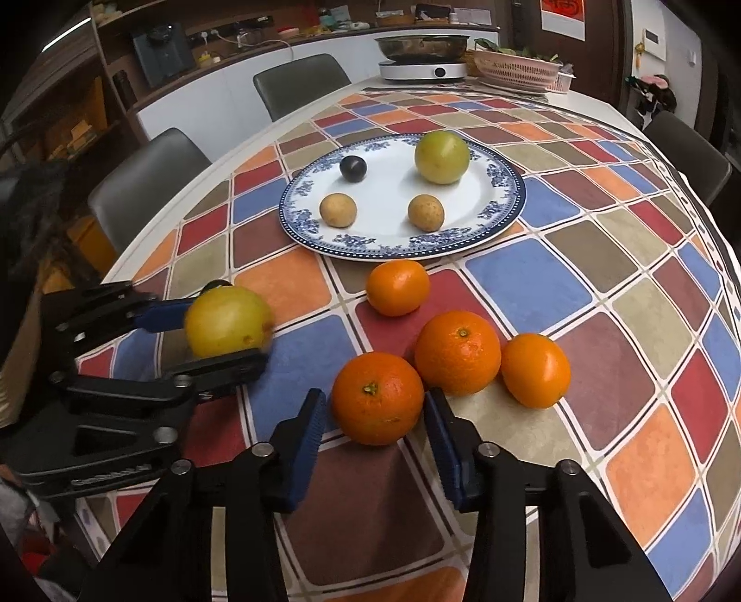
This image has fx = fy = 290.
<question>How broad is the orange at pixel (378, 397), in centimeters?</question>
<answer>3.8</answer>
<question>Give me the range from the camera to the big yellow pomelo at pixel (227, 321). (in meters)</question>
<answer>0.125</answer>
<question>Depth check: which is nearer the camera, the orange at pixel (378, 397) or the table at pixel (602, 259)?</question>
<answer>orange</answer>
